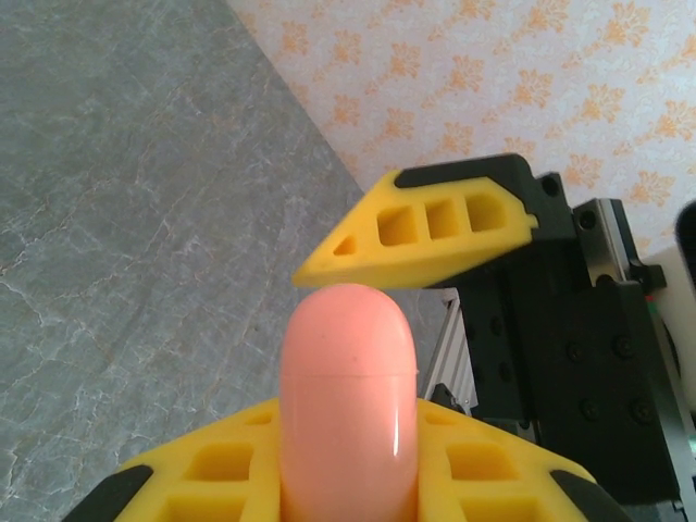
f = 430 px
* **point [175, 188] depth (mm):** 424
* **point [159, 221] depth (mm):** 394
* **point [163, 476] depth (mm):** 57
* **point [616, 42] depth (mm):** 539
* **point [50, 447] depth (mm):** 265
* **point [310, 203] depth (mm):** 579
